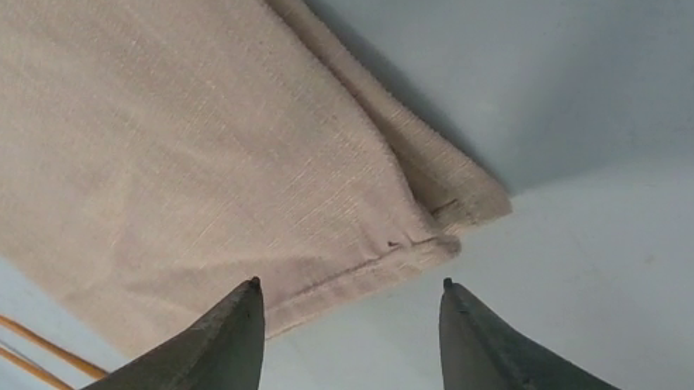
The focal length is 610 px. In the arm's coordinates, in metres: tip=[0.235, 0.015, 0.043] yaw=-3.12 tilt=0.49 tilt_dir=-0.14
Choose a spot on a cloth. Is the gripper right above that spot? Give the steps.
Cloth: pixel (51, 41)
Where the gripper would land: (398, 220)
Error right in the image ≈ -0.123 m
Error up in the image ≈ 0.022 m
Image right, in the arm's axes = (cos(yaw), sin(yaw)) = (cos(-3.12), sin(-3.12)) = (-1.000, -0.022)
Image up, in the arm's axes = (-sin(yaw), cos(yaw)) = (0.022, -1.000)
Move = error right × image right + error up × image up = -0.123 × (-1.000, -0.022) + 0.022 × (0.022, -1.000) = (0.123, -0.019) m
Target = tip + move = (0.235, 0.015) + (0.123, -0.019) = (0.358, -0.004) m
Length of the move = √(0.123² + (-0.019)²) = 0.124 m
Lined up (within 0.02 m)? 0.124 ≥ 0.02, so no
